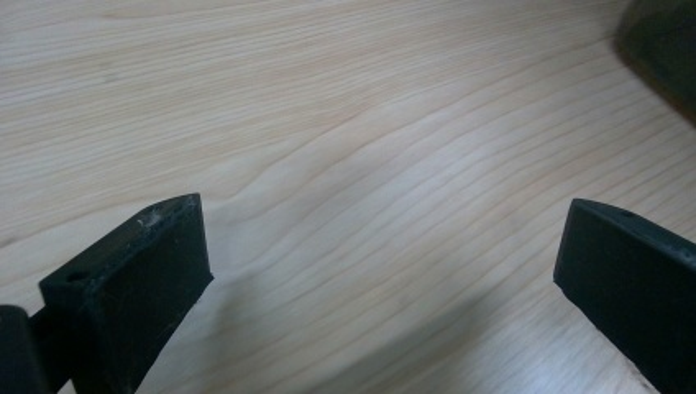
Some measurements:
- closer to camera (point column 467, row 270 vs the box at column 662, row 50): point column 467, row 270
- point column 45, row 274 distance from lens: 10.5 cm
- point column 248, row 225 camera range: 11.7 cm
